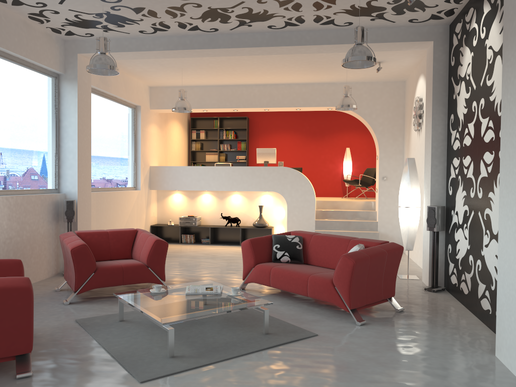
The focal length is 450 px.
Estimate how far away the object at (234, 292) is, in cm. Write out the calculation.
Edge pixels: (226, 293), (243, 294)
Physical size ≈ 16.3 cm
Apparent size = √((243 − 226)² + (294 − 293)²) = 17 px
Distance = focal length × physical size ÷ apparent size = 450 × 16.3 ÷ 17 = 431.5 cm
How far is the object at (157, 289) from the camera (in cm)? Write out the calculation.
Edge pixels: (149, 289), (166, 289)
Physical size ≈ 16.6 cm
Apparent size = 166 − 149 = 17 px
Distance = focal length × physical size ÷ apparent size = 450 × 16.6 ÷ 17 = 439.4 cm
